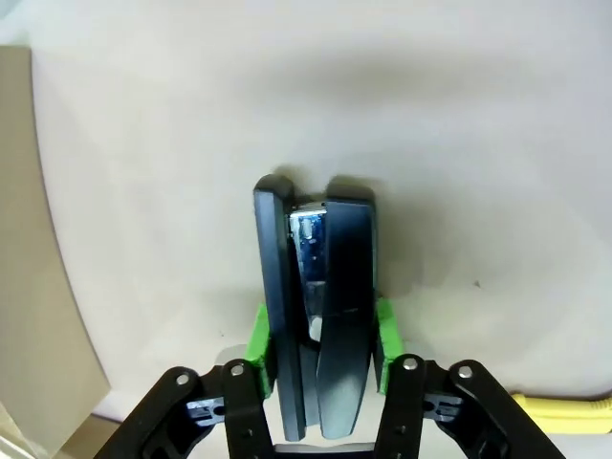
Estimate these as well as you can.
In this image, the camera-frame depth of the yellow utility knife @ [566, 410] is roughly 14 cm.
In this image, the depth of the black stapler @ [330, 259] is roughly 12 cm.
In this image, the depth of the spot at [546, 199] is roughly 12 cm.
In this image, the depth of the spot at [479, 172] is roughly 13 cm.
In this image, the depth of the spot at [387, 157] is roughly 13 cm.
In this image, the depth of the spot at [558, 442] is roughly 16 cm.
